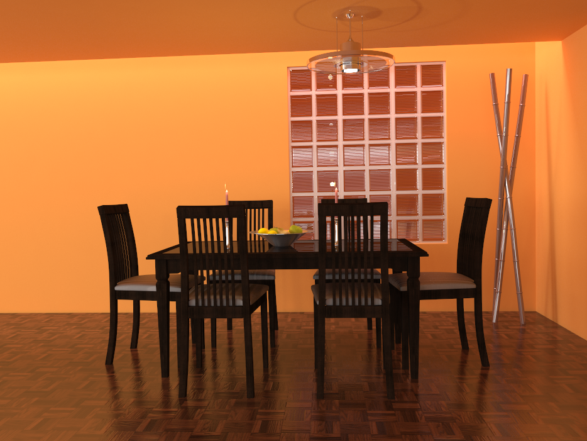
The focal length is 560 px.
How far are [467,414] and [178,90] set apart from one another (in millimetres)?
2849

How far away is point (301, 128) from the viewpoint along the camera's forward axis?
3.89 metres

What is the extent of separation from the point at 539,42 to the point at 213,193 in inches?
94.8

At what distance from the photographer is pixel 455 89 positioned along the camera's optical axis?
3.80 meters

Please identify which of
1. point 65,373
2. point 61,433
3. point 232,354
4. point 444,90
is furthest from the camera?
point 444,90

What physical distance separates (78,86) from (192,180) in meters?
1.06

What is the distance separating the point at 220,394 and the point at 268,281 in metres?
0.81

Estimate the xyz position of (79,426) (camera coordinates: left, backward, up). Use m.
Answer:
(0.79, -2.05, -0.76)

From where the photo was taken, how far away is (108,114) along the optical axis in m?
3.95

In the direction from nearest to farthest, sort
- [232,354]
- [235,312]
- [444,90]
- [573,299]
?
[235,312] < [232,354] < [573,299] < [444,90]

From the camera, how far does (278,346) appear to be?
3.08m

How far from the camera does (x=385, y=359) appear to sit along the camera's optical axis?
2.29 meters

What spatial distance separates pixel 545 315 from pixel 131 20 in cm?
308

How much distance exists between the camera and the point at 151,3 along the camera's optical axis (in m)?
2.51

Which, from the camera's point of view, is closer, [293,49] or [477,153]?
[293,49]

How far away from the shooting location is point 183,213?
2.26 metres

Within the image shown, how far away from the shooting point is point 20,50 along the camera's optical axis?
3.26m

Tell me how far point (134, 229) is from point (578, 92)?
9.73ft

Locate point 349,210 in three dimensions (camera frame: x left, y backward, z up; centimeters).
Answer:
(-22, -222, 4)

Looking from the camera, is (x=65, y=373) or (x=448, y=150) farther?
(x=448, y=150)

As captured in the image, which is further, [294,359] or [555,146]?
[555,146]

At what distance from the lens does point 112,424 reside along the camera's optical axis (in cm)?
207

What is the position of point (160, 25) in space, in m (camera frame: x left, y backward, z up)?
(0.68, -2.84, 1.00)
